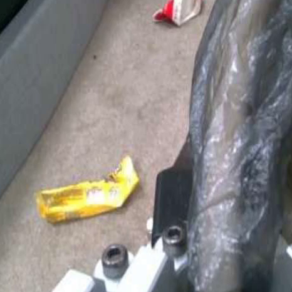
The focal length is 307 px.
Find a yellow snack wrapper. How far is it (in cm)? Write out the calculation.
Location: (87, 195)
Edges: (39, 215), (138, 175)
Span in pixels = √((138 - 39)² + (215 - 175)²) = 107 px
Real span ≈ 19.0 cm
Distance from the camera = focal length × real span / span in pixels = 307 × 19.0 / 107 = 54.5 cm
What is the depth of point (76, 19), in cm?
82.2
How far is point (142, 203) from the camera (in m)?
0.595
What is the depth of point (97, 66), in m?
0.849
